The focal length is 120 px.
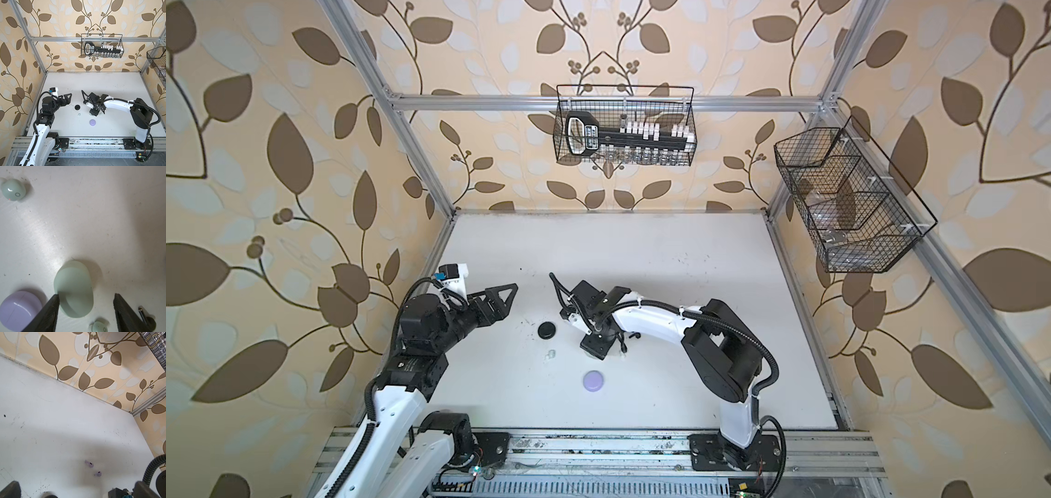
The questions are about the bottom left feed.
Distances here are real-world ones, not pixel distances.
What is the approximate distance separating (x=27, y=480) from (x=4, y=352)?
454 millimetres

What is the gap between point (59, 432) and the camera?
389 mm

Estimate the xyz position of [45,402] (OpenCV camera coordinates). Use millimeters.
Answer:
(-141, -41, 426)

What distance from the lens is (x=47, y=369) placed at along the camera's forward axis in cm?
54.2

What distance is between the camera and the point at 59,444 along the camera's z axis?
0.364 meters

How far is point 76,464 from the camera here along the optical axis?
358 mm

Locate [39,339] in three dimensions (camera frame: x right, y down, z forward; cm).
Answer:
(-16.7, -26.8, 44.7)

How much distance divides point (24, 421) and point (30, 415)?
0.102 ft

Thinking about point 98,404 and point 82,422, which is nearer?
point 82,422

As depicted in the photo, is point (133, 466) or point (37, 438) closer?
point (37, 438)

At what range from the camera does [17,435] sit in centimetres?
29.7

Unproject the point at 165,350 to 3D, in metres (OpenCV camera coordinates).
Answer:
(0.277, -0.202, 0.418)

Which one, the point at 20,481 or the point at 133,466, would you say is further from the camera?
the point at 133,466

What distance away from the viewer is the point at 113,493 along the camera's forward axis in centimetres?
21.1

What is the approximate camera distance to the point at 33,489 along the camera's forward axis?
0.824ft

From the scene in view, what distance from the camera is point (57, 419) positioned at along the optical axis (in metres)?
0.417

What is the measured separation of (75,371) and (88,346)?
12.0cm

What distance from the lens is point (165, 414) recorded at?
32.32 inches

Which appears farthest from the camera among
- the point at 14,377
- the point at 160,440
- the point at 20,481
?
the point at 160,440

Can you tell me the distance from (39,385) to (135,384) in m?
0.584

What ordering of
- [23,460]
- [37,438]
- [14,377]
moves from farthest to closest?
[14,377] > [37,438] > [23,460]

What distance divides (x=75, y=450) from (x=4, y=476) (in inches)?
8.19

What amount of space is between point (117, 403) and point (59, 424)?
56.0 centimetres
